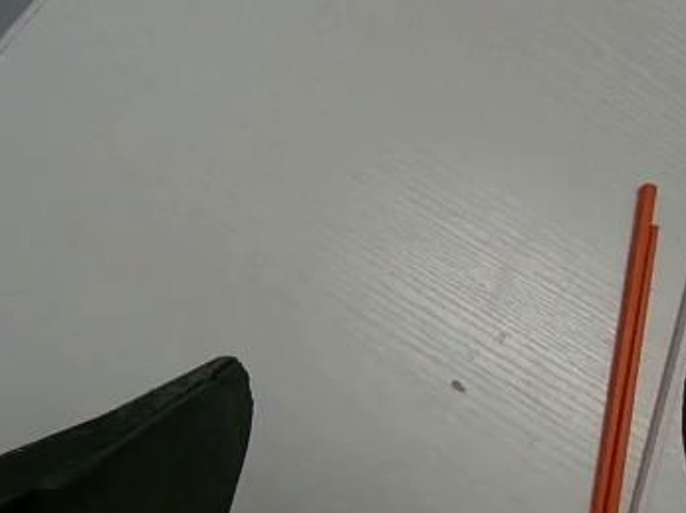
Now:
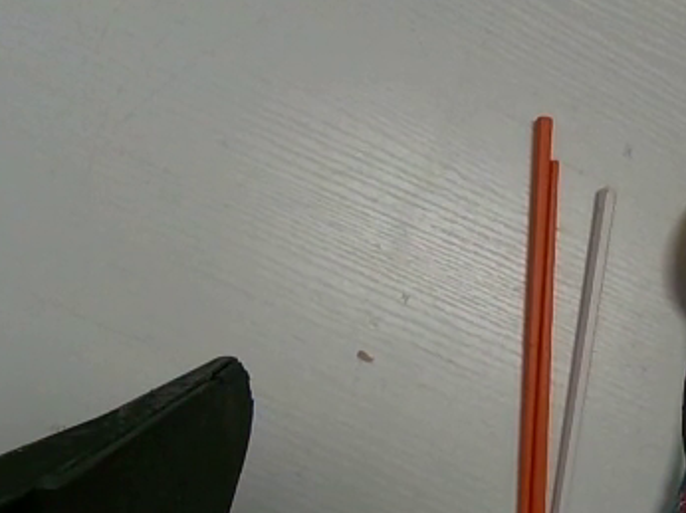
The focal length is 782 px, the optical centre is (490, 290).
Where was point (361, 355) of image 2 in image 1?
[455, 384]
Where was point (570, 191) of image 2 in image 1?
[666, 255]
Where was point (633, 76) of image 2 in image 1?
out of view
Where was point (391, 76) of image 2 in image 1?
[512, 133]
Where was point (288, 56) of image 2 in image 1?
[423, 106]
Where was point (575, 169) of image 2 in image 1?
[674, 236]
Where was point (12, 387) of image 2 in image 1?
[142, 370]
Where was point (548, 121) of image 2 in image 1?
[652, 189]
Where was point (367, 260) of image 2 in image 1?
[471, 297]
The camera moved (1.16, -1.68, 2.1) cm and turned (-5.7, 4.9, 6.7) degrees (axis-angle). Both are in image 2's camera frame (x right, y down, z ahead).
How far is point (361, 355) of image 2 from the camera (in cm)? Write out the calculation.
Same point in image 1: (455, 384)
Lens distortion: small
Corrected for the turn = (455, 384) rotated by (5.7, -4.9, -6.7) degrees = (395, 314)
Disparity in y = 314 − 355 = -41 px
Pixels from centre = 314 − 290 = 24 px
Depth = (focal length × move down − pixels from centre × move ahead) ÷ disparity = (782 × (-1.68) − 24 × 2.1) ÷ (-41) = (-1313.76 − 50.4) ÷ (-41) = -1364.16 ÷ (-41) = 33.3 cm
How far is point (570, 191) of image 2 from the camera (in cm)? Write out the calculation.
Same point in image 1: (666, 255)
Lens distortion: small
Corrected for the turn = (666, 255) rotated by (5.7, -4.9, -6.7) degrees = (589, 161)
Disparity in y = 161 − 191 = -30 px
Pixels from centre = 161 − 290 = -129 px
Depth = (focal length × move down − pixels from centre × move ahead) ÷ disparity = (782 × (-1.68) − (-129) × 2.1) ÷ (-30) = (-1313.76 − (-270.9)) ÷ (-30) = -1042.86 ÷ (-30) = 34.8 cm
